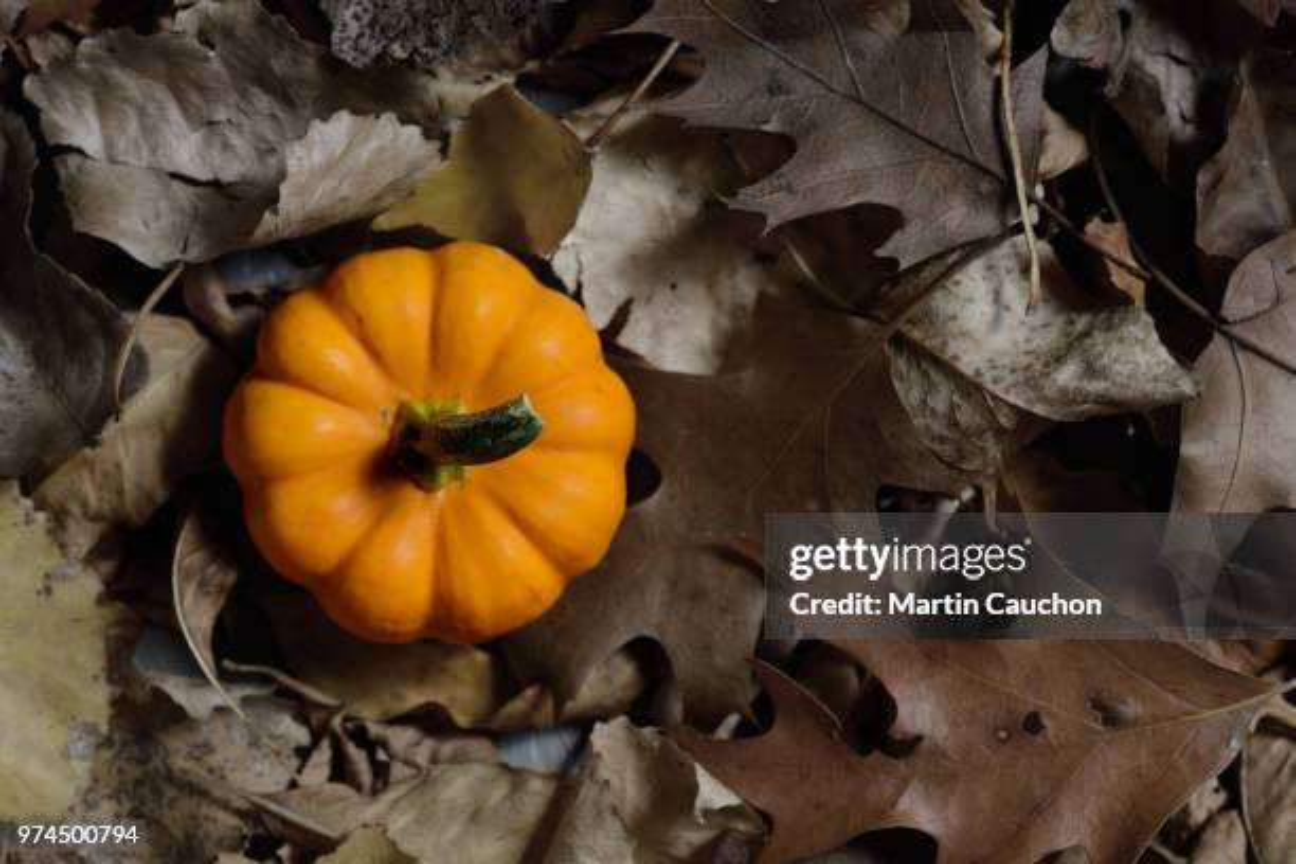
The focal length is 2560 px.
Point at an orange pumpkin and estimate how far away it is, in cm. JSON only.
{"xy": [433, 443], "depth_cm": 51.7}
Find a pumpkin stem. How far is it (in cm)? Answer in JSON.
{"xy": [458, 437], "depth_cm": 51.0}
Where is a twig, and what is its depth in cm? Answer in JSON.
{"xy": [136, 331], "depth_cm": 52.9}
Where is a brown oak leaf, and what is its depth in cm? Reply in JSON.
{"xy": [727, 496], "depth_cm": 55.2}
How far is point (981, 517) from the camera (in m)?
0.566
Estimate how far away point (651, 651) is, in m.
0.564
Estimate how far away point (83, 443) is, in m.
0.532
